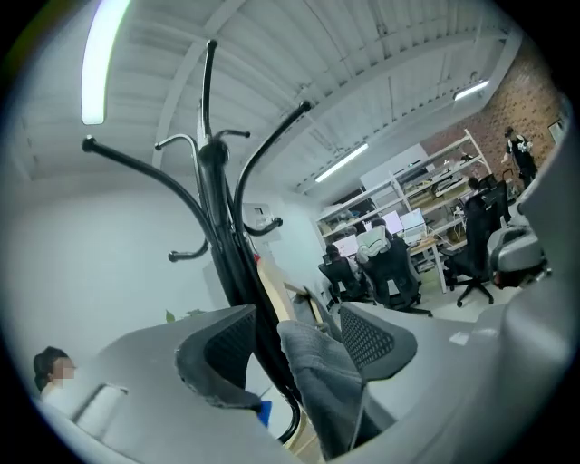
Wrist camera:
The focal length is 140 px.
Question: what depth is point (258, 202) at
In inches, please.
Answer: Roughly 74 in from the viewpoint.

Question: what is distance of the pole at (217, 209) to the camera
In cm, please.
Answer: Approximately 16 cm.

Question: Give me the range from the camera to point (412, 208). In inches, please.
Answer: It's 78 in away.

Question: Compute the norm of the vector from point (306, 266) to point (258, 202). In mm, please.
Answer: approx 1265 mm

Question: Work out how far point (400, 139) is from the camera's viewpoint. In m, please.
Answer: Its depth is about 2.23 m.

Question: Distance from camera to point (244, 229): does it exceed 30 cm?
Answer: No.

